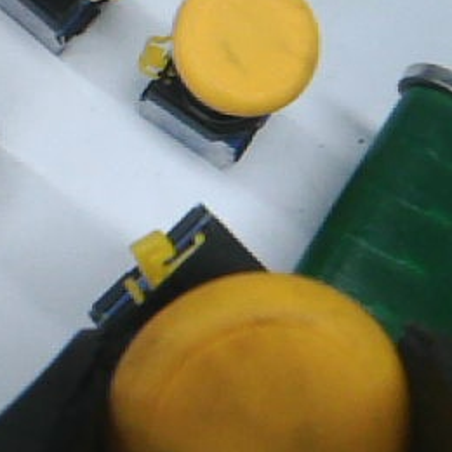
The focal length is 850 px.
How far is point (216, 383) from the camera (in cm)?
10.8
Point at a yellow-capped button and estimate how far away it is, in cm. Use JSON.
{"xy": [247, 30], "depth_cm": 21.8}
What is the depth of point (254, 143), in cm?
29.3
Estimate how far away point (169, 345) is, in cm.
11.0
